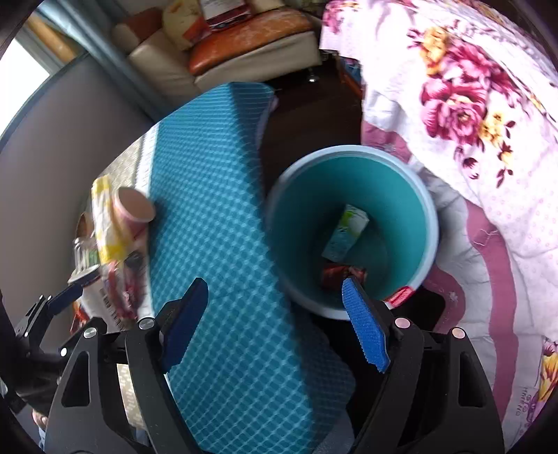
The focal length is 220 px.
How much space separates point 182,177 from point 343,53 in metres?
0.50

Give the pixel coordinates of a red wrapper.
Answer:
(340, 274)

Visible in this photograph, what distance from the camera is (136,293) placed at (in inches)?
9.83

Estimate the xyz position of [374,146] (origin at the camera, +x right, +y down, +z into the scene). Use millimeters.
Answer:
(246, -196, 468)

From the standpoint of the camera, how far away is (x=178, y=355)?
0.226ft

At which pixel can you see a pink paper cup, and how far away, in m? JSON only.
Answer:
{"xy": [134, 206], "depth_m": 0.260}

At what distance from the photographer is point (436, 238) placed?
0.20 m

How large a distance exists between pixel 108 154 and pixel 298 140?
0.86 metres

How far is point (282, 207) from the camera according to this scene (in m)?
0.31

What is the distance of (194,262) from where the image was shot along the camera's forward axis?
0.24 m

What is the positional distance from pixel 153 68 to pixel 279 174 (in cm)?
81.7

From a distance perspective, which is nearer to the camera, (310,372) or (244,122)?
(310,372)

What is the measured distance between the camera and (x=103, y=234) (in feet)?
0.73

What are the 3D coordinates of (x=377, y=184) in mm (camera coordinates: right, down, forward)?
(167, -66, 318)

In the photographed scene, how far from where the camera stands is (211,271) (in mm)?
228

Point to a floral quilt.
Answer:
(471, 115)

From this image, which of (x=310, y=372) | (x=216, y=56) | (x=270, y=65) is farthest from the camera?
(x=270, y=65)

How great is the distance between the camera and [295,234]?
1.209 ft

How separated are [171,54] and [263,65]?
48.2cm

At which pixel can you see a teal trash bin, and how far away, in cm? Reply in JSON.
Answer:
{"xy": [398, 195], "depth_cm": 29.1}
